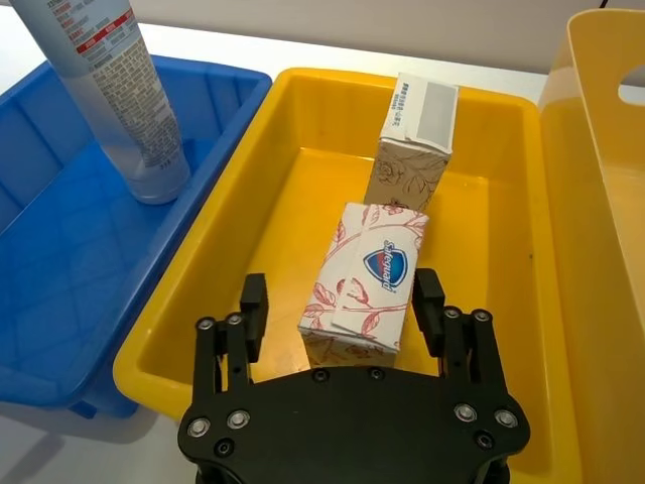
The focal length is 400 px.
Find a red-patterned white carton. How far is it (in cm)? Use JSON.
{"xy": [353, 320], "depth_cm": 13.6}
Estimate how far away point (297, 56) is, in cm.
43.3
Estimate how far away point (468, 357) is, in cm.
14.0
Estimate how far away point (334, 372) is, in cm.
11.9
